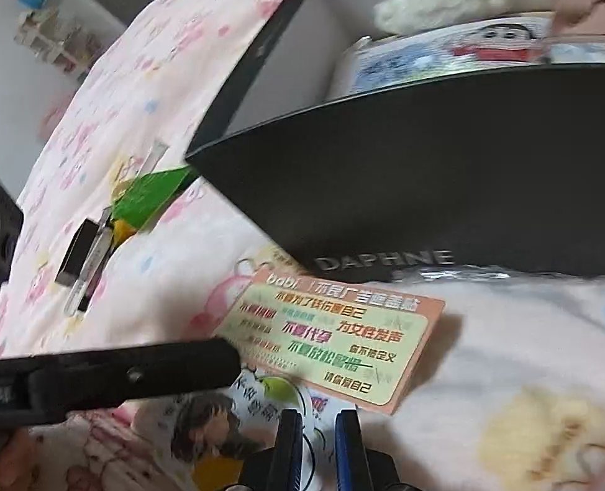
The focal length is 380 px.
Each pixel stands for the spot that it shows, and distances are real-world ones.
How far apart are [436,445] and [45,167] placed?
1034 millimetres

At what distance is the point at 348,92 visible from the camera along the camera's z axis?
0.768 feet

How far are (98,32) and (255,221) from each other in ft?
9.460

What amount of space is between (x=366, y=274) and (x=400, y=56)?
0.150 meters

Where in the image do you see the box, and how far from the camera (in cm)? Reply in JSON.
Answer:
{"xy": [509, 176], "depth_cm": 11.3}

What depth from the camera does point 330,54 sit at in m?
0.269

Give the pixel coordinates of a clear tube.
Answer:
[92, 262]

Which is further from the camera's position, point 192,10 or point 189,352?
point 192,10

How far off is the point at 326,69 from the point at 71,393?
25.6 cm

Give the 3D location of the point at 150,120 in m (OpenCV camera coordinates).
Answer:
(-0.194, -0.168, 0.454)

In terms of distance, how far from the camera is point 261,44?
205mm

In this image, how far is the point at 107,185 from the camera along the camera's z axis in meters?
0.463

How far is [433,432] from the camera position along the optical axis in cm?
10.7

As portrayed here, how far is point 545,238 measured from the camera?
131 mm

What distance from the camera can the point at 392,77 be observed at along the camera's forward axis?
219 millimetres

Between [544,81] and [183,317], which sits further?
[183,317]

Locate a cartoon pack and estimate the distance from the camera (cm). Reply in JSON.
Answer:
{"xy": [447, 52], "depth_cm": 20.7}

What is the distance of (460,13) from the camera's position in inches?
8.48

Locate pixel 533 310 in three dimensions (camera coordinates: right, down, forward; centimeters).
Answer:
(9.5, 2.3, 13.6)

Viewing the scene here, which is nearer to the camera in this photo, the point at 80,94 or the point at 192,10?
the point at 192,10
